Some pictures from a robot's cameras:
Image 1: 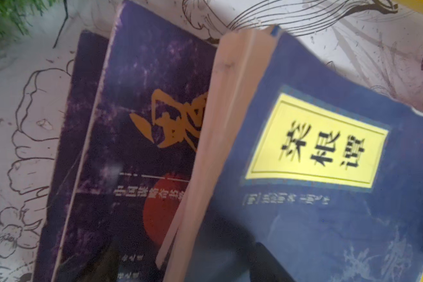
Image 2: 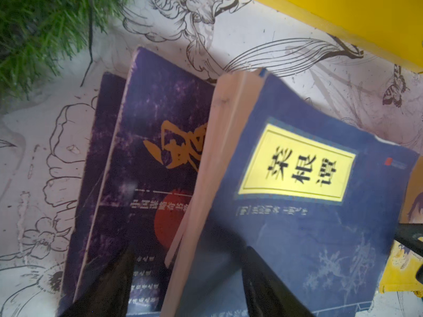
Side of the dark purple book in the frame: left.
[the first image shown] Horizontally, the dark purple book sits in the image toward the left.
